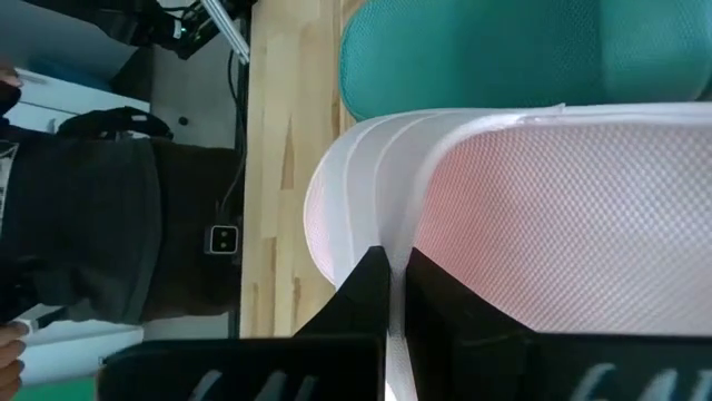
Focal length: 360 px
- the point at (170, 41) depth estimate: 80.8 centimetres
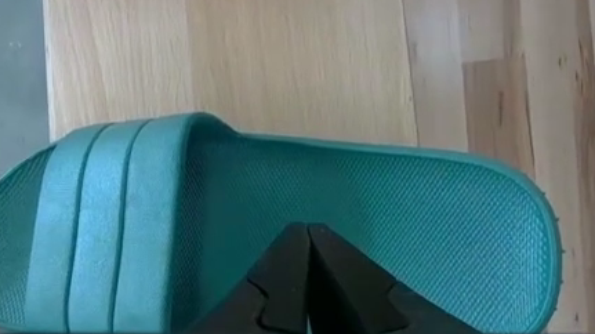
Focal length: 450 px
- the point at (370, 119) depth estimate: 20.0 centimetres
